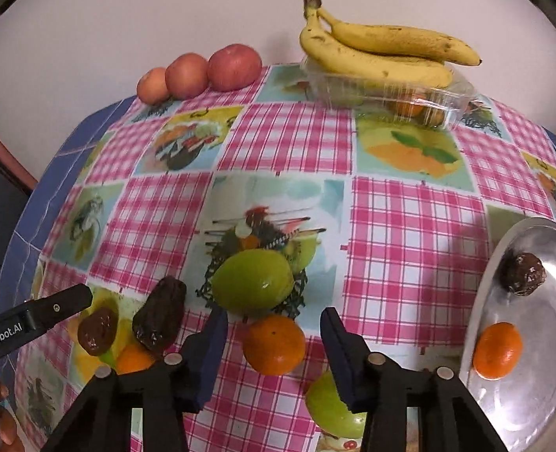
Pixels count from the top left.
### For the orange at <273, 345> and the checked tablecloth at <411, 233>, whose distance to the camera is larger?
checked tablecloth

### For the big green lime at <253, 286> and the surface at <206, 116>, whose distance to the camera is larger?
surface at <206, 116>

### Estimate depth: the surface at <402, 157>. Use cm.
19.4

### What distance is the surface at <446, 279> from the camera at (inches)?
5.6

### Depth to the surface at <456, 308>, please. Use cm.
13.1

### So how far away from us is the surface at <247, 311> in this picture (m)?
0.139

